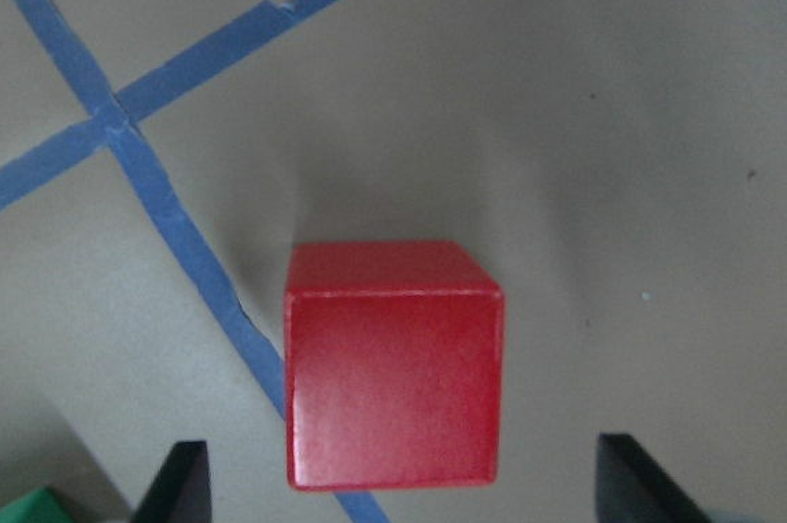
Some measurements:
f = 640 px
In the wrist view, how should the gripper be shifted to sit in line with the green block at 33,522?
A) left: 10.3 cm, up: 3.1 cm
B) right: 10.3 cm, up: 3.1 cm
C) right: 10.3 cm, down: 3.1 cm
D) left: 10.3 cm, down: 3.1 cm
D)
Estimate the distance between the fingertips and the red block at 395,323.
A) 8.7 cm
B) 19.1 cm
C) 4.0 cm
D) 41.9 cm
C)
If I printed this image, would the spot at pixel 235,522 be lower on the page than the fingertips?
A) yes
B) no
A)
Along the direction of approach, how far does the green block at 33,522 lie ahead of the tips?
1.9 cm
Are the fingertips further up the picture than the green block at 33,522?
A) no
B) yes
B)
